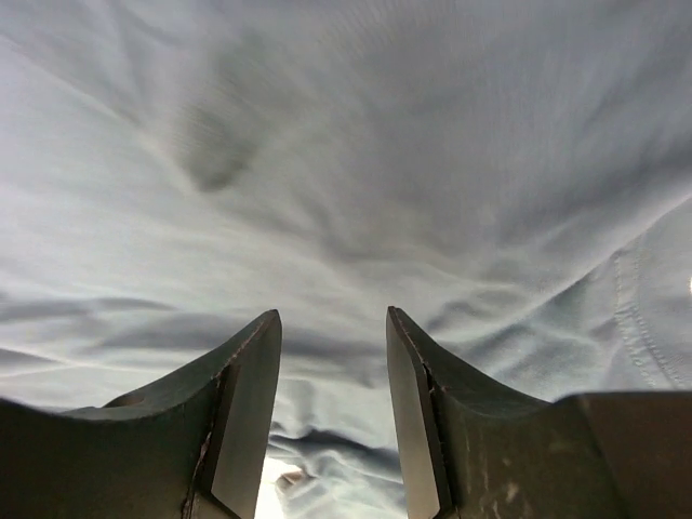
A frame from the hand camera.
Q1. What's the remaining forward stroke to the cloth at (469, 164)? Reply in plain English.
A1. Roughly 36 mm.

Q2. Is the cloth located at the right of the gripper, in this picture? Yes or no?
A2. Yes

